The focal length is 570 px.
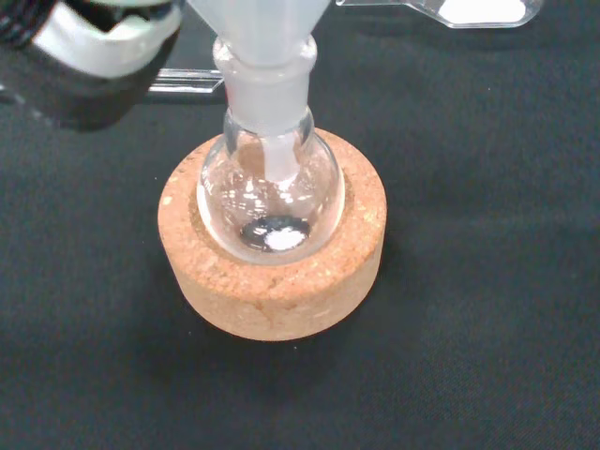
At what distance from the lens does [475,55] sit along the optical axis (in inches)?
11.29

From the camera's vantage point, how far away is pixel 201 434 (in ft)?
0.583

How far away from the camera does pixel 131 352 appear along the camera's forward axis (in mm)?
194

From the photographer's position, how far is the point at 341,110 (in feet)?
0.869

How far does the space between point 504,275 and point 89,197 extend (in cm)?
16.6

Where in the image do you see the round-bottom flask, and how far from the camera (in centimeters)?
[270, 192], 17.5 centimeters

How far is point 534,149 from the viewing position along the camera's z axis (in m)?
0.248

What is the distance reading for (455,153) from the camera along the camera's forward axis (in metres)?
0.247

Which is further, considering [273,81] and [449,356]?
[449,356]

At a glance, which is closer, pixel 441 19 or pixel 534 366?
pixel 534 366

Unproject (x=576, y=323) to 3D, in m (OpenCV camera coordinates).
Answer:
(0.094, 0.034, 0.198)

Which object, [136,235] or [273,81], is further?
[136,235]

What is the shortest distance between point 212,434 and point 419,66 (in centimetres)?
19.7

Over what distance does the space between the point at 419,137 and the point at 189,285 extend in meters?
0.126

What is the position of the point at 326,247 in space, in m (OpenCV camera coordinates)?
(0.008, 0.007, 0.183)

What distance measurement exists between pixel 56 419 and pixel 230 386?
0.054 meters

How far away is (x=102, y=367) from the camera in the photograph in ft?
0.628

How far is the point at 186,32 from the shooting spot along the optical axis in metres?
0.299

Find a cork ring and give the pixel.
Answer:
(272, 284)
